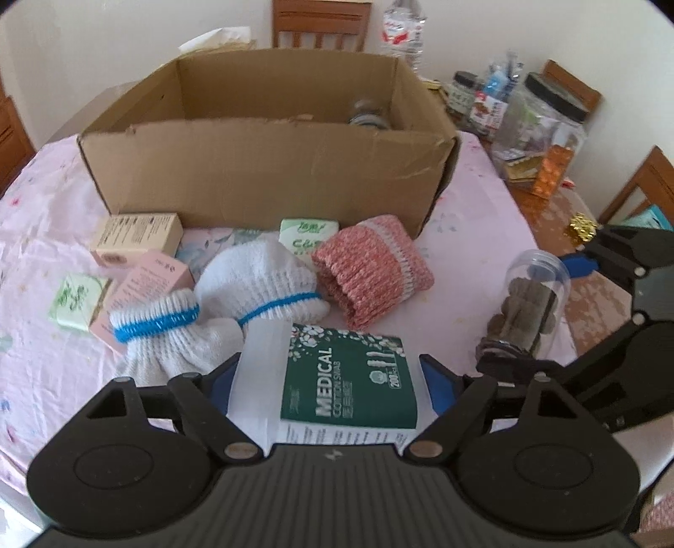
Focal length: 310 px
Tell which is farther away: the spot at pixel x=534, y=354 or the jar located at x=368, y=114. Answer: the jar located at x=368, y=114
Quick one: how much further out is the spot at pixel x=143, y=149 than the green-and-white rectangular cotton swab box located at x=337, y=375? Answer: approximately 54 millimetres
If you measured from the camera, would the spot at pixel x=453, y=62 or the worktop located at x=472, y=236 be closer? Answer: the worktop located at x=472, y=236
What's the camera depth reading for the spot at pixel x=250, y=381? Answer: approximately 116 millimetres
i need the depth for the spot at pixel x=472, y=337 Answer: approximately 218 millimetres
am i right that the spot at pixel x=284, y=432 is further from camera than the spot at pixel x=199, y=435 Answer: yes
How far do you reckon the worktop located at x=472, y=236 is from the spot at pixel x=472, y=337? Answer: approximately 111 millimetres
